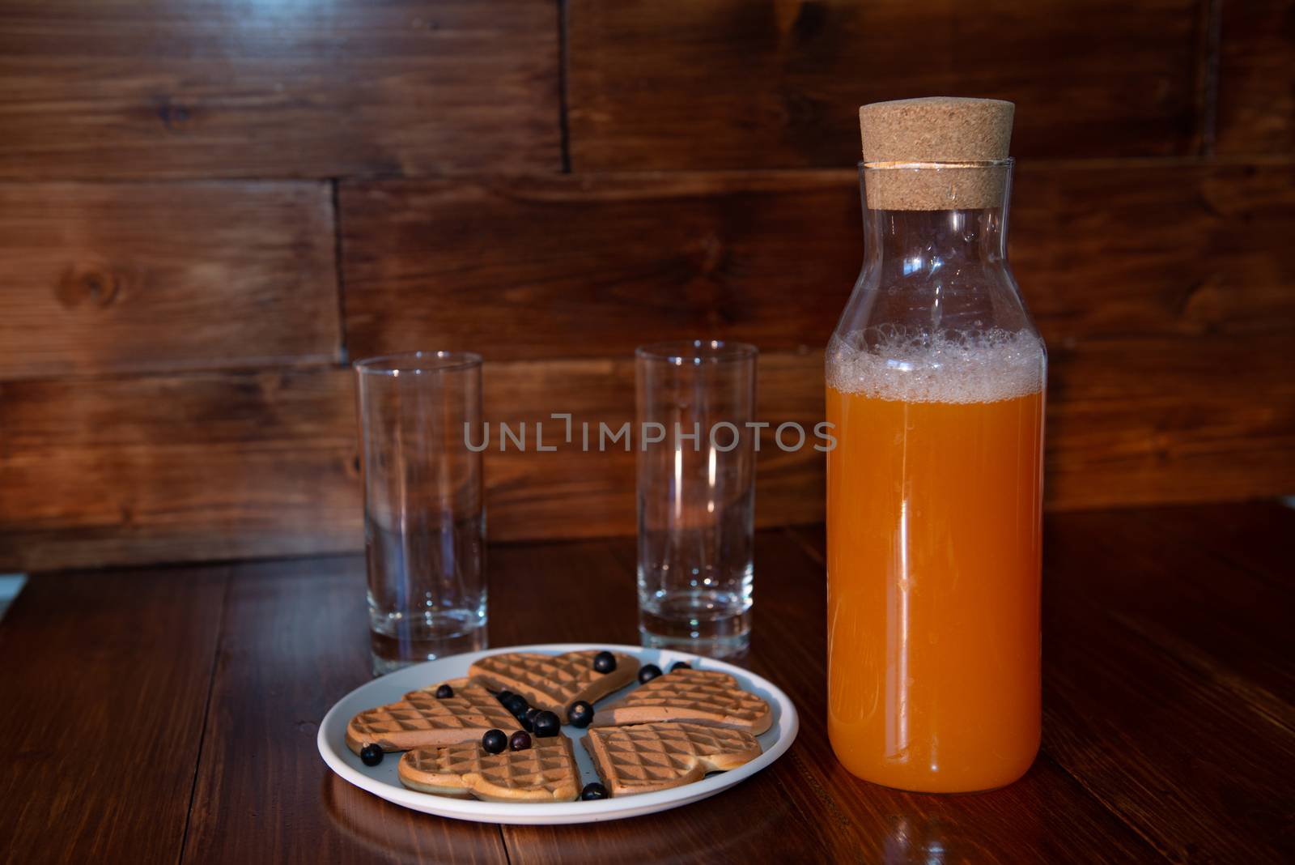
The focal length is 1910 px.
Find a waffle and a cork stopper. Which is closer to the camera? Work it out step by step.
Waffle: pixel (689, 703), depth ≈ 86.6 cm
Cork stopper: pixel (936, 144), depth ≈ 76.9 cm
Depths: 76.9 < 86.6
Answer: cork stopper
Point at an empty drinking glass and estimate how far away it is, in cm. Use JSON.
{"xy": [422, 506], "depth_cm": 96.7}
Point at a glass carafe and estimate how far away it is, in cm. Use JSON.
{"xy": [936, 491], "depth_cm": 79.1}
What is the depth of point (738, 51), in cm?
122.5
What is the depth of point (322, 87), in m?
1.18
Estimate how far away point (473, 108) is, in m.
1.21
